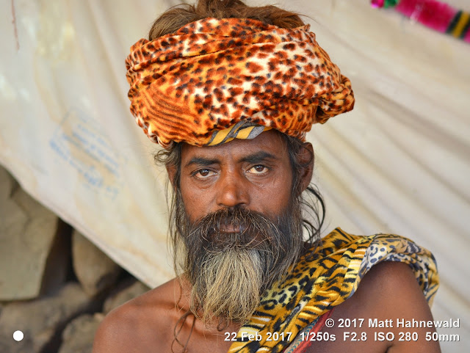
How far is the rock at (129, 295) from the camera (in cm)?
357.2
